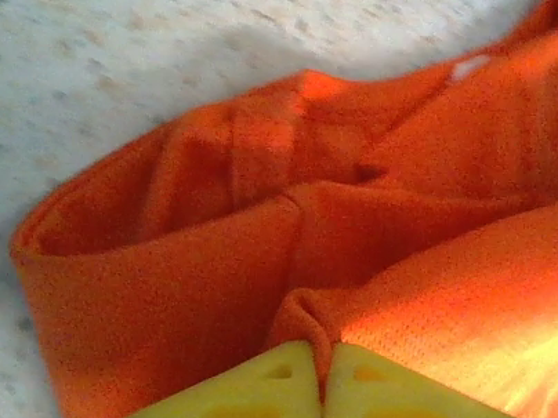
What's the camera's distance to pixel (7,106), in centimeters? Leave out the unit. 11.1
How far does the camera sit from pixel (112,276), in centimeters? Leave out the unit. 11.4
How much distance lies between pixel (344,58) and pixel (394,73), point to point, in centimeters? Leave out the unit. 2.1
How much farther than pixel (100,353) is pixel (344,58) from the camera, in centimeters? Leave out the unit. 4.3
